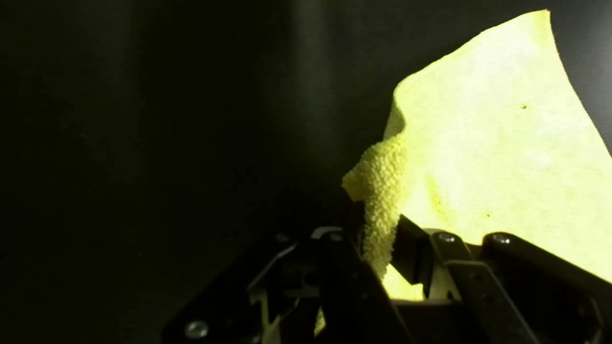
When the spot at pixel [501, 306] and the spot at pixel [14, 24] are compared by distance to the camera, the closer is the spot at pixel [501, 306].
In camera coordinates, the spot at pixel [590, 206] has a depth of 284 millimeters.
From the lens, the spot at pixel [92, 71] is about 274 millimeters away.
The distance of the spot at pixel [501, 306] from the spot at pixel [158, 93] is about 273 millimeters.
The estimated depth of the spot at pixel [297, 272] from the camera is 117 millimeters.
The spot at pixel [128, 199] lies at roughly 272 millimeters from the camera.
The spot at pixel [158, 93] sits 279 millimeters from the camera.
